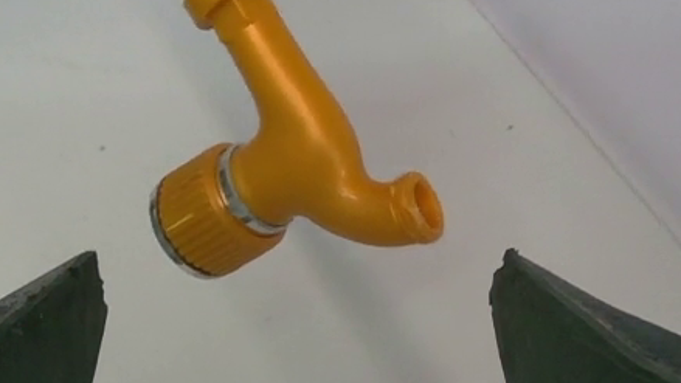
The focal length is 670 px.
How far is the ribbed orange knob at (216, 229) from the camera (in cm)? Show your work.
Physical size ~ 3.6 cm
Endpoints: (179, 168), (240, 267)
Apparent size = sqrt((240 - 179)**2 + (267 - 168)**2) = 116 px
Depth = focal length * physical size / apparent size = 670 * 3.6 / 116 = 20.8 cm
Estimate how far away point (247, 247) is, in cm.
20.3
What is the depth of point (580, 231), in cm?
60.3
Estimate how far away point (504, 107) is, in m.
0.668
